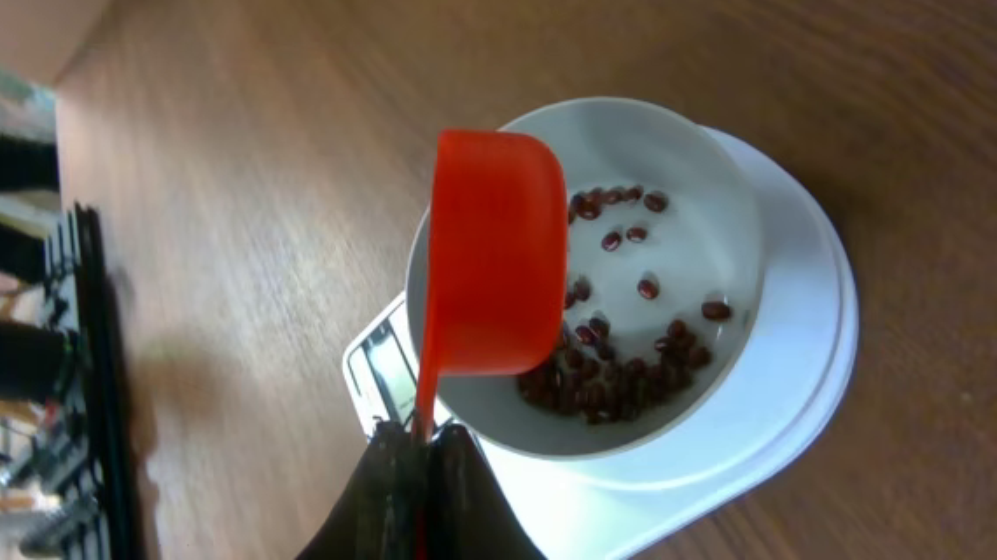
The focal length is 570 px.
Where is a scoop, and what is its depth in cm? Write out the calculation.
Pixel: (497, 203)
Edges: (430, 283), (562, 294)
Span in pixels = sqrt((562 - 430)^2 + (294 - 283)^2) = 132 px
Actual span ≈ 2.5 cm
Depth = focal length * actual span / span in pixels = 570 * 2.5 / 132 = 10.8 cm
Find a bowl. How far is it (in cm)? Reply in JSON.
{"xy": [621, 140], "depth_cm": 20.3}
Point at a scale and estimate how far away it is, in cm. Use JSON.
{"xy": [599, 506], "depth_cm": 21.1}
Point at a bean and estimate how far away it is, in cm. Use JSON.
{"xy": [714, 308], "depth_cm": 18.9}
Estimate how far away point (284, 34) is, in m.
0.50
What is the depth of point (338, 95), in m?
0.42
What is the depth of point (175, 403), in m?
0.42
